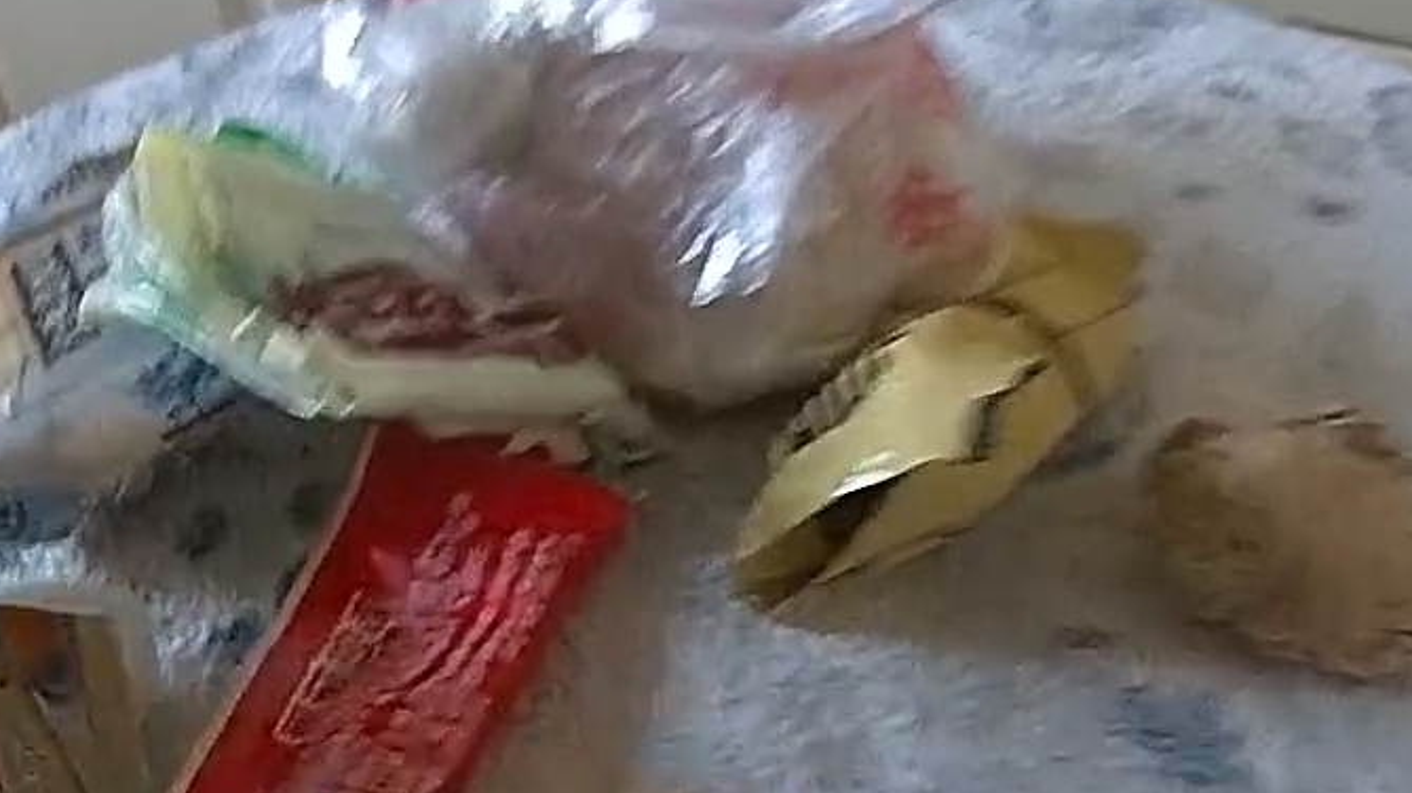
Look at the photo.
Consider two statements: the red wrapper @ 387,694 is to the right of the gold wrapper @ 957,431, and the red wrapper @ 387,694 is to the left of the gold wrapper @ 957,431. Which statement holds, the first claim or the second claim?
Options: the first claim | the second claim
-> the second claim
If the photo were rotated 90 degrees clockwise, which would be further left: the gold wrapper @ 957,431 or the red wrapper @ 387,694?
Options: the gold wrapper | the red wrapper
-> the red wrapper
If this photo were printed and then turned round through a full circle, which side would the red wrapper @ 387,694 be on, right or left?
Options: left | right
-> left
